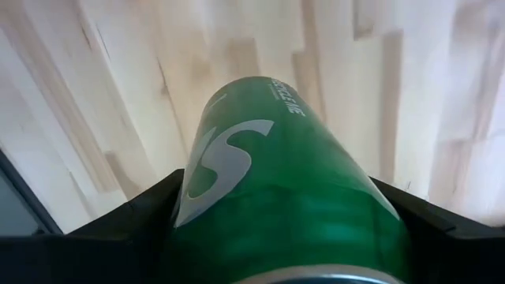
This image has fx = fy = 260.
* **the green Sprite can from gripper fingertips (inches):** 1.9
